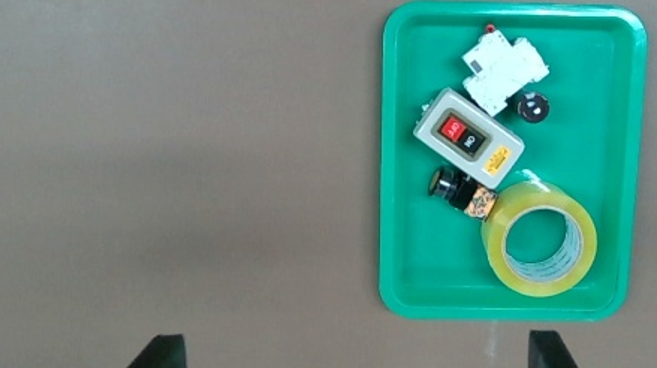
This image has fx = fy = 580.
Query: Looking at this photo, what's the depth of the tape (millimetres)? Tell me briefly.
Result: In camera coordinates, the tape has a depth of 599 mm.
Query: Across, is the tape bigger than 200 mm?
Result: no
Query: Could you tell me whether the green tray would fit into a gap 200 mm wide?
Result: no
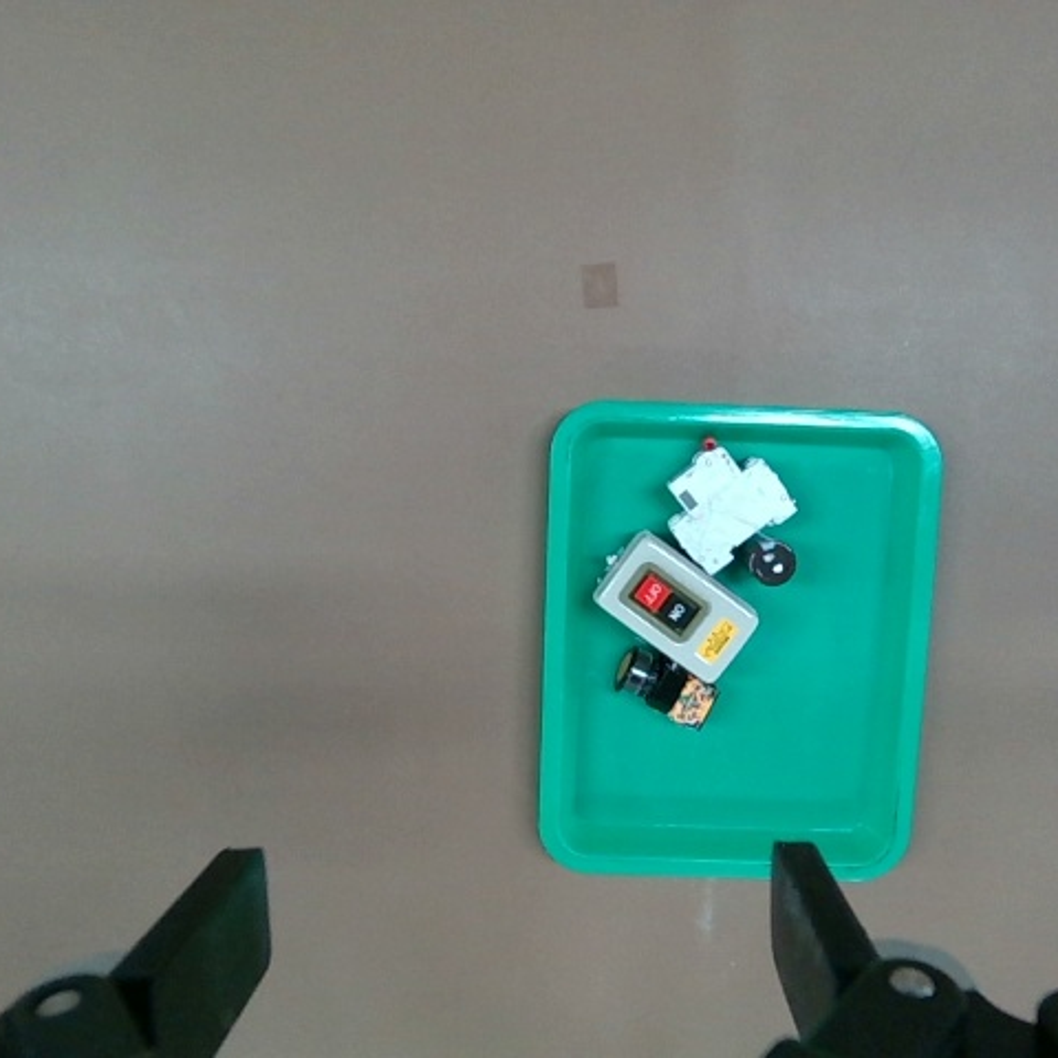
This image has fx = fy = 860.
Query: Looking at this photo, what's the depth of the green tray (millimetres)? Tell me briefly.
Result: In camera coordinates, the green tray has a depth of 620 mm.
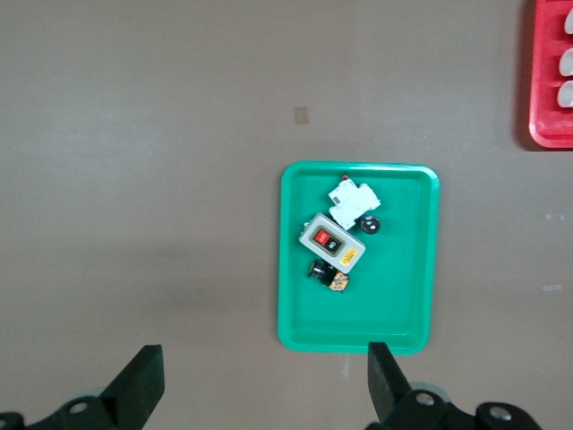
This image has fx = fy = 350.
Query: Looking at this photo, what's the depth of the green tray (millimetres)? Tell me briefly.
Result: In camera coordinates, the green tray has a depth of 622 mm.
